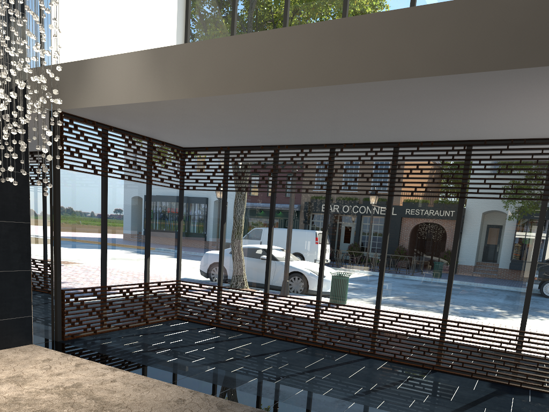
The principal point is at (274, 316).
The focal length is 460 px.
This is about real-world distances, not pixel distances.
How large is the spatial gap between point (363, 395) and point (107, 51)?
5.40 meters

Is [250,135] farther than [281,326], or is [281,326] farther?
[281,326]

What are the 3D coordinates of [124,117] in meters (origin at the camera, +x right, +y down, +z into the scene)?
(-1.81, -2.40, 5.56)

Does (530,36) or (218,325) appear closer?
(530,36)

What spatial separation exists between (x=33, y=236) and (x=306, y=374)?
143 inches

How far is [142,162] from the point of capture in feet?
21.8

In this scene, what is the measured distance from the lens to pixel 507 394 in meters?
5.18

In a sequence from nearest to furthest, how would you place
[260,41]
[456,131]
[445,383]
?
1. [260,41]
2. [456,131]
3. [445,383]

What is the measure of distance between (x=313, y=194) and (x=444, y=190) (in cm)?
174

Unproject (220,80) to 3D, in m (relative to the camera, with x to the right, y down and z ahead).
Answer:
(-0.51, -2.20, 4.30)

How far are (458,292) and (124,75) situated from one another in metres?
4.52

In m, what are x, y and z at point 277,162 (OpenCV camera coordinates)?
(0.04, -2.23, 6.67)

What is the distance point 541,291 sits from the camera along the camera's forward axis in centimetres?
527

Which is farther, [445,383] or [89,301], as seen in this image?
[89,301]

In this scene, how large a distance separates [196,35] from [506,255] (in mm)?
5573

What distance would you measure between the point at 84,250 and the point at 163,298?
1.65m

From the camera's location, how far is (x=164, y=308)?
753 centimetres

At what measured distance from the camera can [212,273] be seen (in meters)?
7.49

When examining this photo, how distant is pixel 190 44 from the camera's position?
174 inches

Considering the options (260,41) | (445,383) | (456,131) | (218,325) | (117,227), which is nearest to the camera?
(260,41)

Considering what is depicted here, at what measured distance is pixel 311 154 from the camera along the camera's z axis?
6.41 metres

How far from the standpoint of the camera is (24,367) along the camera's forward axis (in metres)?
4.83

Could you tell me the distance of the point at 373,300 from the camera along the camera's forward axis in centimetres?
623
